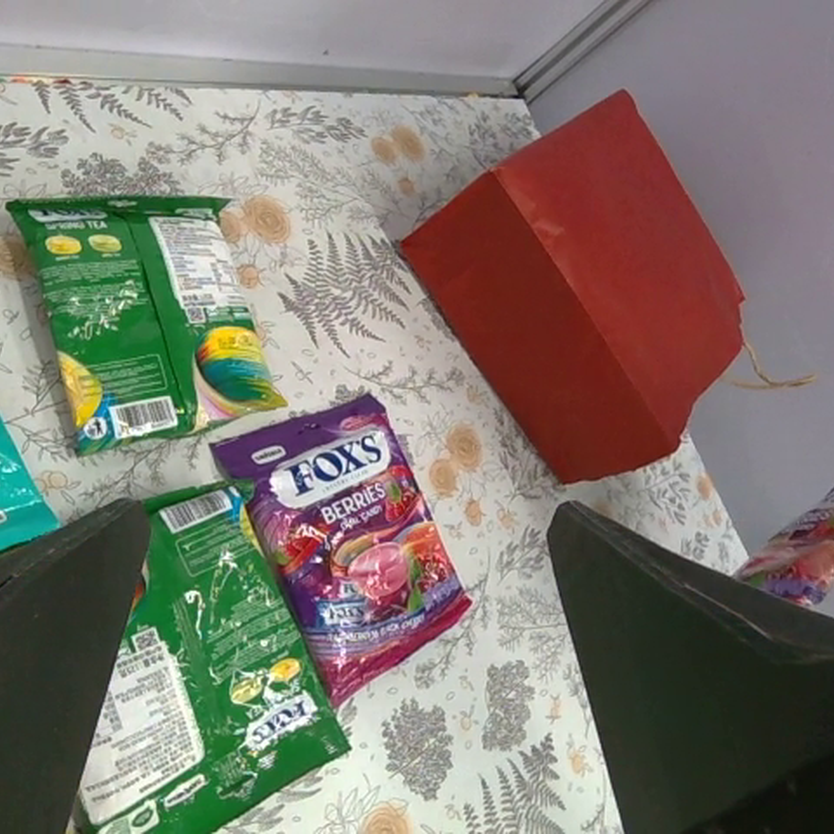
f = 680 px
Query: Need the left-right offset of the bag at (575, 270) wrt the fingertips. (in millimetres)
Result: 169 mm right
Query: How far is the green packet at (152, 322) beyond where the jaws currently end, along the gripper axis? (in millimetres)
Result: 215 mm
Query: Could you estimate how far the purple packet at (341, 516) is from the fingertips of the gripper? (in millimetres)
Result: 286 mm
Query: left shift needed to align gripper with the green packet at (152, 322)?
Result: Yep
